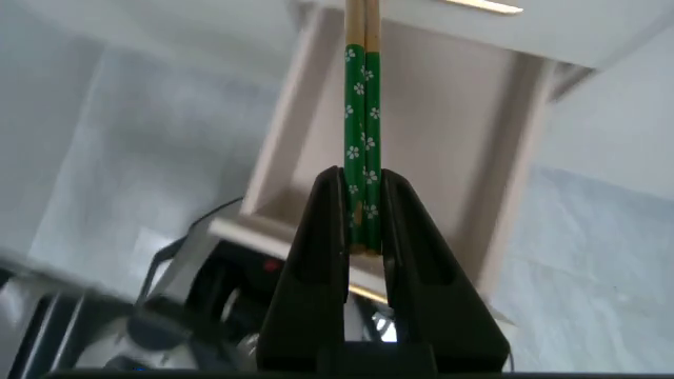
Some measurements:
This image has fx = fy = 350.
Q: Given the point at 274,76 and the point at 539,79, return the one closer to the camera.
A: the point at 539,79
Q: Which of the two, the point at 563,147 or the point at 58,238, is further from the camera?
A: the point at 58,238
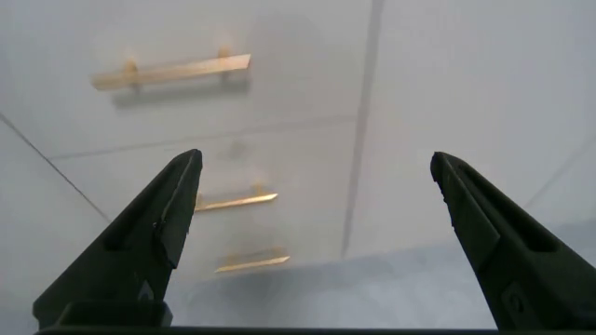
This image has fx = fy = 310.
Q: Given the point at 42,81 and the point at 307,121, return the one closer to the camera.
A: the point at 42,81
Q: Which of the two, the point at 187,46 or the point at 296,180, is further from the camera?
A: the point at 296,180
